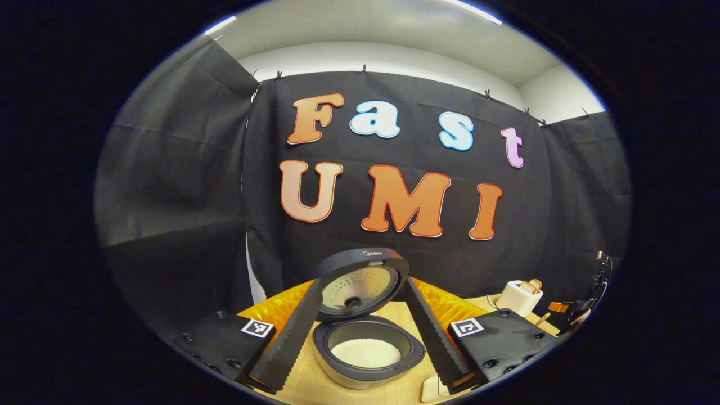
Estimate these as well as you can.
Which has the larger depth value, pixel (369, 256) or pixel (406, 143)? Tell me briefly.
Pixel (406, 143) is the more distant one.
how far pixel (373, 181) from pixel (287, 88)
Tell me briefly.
I'd say 0.798 m.
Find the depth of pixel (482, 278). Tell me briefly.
That's 0.725 m.
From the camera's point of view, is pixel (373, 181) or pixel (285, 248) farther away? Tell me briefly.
Pixel (285, 248) sits farther back.
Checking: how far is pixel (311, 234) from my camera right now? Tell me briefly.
Pixel (311, 234) sits about 0.797 m away.
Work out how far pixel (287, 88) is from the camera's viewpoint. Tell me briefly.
Around 0.757 m.
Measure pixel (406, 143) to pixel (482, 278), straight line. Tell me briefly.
They're about 0.887 m apart.
